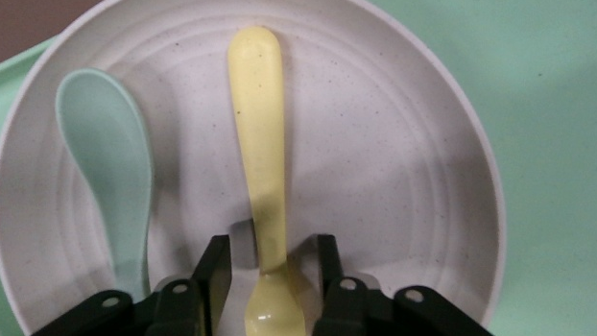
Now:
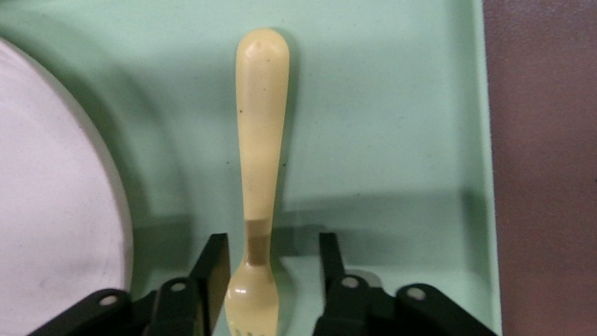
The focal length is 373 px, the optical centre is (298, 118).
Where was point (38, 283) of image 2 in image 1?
hidden
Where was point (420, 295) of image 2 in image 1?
on the gripper
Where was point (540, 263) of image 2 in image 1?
out of view
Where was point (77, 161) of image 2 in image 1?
[362, 124]
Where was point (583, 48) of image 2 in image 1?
out of view
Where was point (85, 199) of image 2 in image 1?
[378, 167]
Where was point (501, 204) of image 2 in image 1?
out of view
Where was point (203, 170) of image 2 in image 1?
[516, 89]
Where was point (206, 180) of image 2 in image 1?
[521, 99]
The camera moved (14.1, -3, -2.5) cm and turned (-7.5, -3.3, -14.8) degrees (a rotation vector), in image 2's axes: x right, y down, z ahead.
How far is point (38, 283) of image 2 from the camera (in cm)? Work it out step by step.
Match in image 1: hidden, so can't triangulate
Depth by eye: about 19.6 cm
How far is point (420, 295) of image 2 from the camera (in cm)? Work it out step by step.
Match in image 1: it moves with the camera, so can't triangulate
Depth by eye: about 10.6 cm
